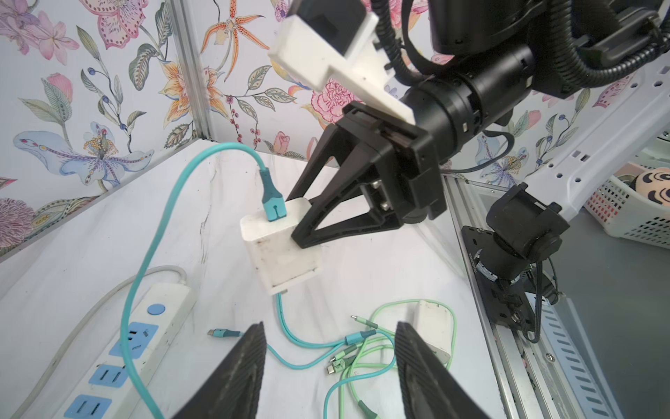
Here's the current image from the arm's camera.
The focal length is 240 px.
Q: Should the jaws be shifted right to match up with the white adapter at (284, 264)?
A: Nope
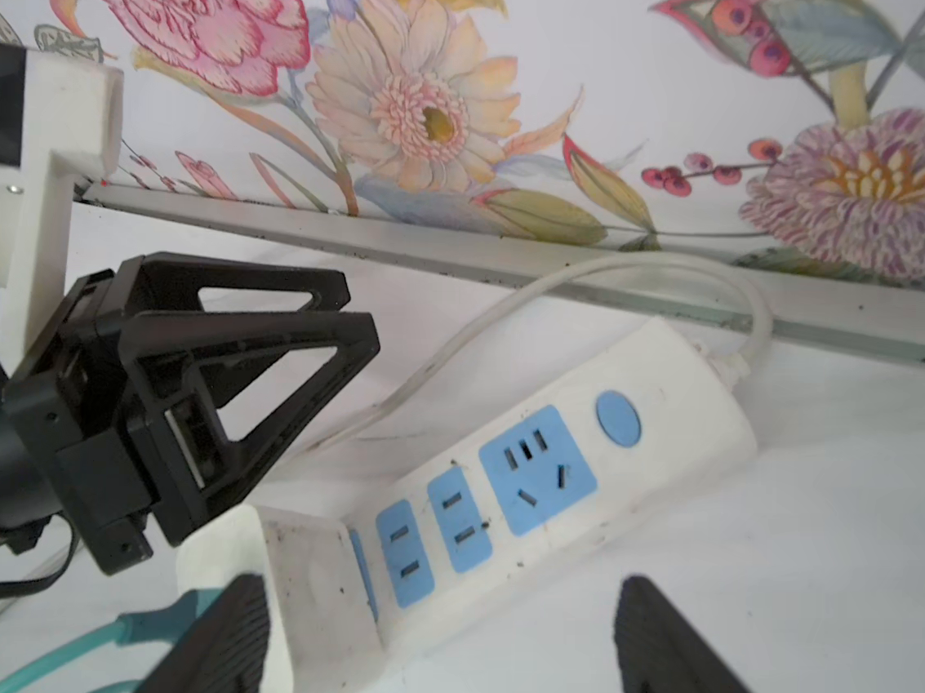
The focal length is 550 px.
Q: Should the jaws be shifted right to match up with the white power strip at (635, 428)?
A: Yep
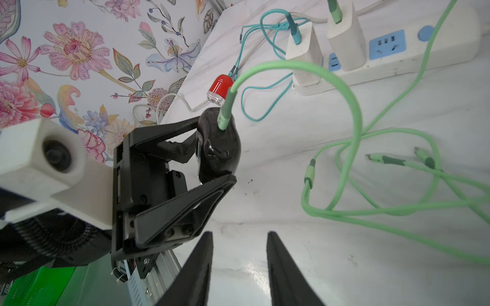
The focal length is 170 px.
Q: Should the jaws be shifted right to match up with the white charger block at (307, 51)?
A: Yep
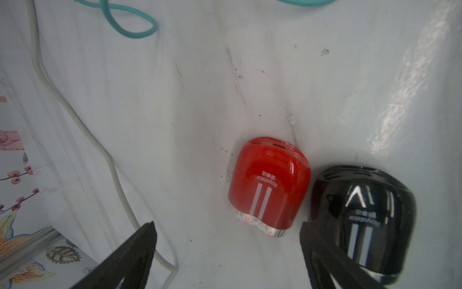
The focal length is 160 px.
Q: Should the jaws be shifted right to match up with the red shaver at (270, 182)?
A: Yep
